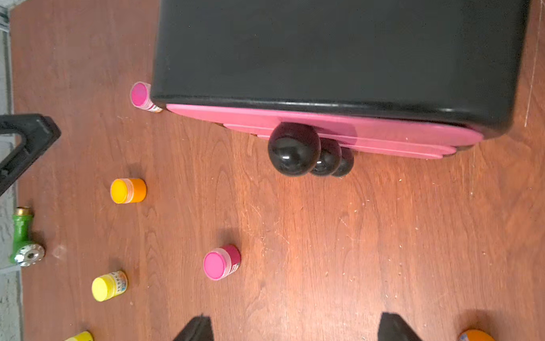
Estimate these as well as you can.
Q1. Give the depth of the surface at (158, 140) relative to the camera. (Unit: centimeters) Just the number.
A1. 40.9

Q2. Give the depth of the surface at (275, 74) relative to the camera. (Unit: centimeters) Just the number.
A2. 12.4

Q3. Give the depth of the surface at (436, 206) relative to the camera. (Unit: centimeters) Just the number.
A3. 24.3

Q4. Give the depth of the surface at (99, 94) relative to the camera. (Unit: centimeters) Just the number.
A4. 47.0

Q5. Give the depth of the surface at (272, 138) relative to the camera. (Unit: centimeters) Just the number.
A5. 13.6

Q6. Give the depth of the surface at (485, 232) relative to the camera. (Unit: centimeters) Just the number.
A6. 22.4

